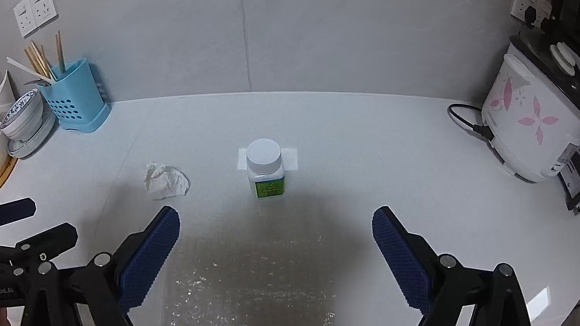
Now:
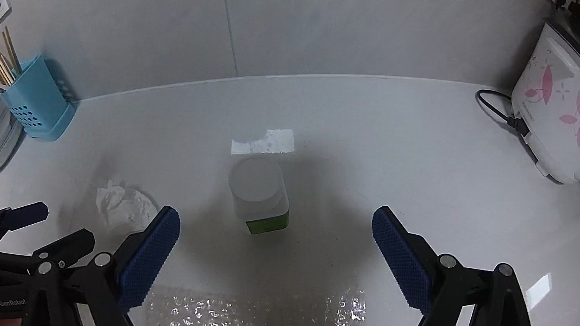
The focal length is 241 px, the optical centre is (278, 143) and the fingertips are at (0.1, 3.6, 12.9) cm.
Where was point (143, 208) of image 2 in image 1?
[177, 179]
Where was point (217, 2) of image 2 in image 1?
[238, 31]
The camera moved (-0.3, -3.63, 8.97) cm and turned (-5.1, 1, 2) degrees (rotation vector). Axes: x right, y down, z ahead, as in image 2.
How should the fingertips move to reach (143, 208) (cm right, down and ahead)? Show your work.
In image 1: (177, 179)
Lens distortion: too large to triangulate
Estimated depth ≈ 20.2 cm
Right of the camera ≈ -13.1 cm
Down from the camera ≈ 6.3 cm
Offset = (right, down, depth) - fingertips = (-13.1, 6.3, 20.2) - (0.1, 3.6, 12.9) = (-13.2, 2.7, 7.3) cm
Is that point where the fingertips would close? no
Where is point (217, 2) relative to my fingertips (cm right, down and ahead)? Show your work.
In image 1: (238, 31)
Lens distortion: too large to triangulate
Estimated depth ≈ 23.9 cm
Right of the camera ≈ -7.0 cm
Down from the camera ≈ -16.3 cm
Offset = (right, down, depth) - fingertips = (-7.0, -16.3, 23.9) - (0.1, 3.6, 12.9) = (-7.1, -19.9, 11.0) cm
Is that point where the fingertips would close? no
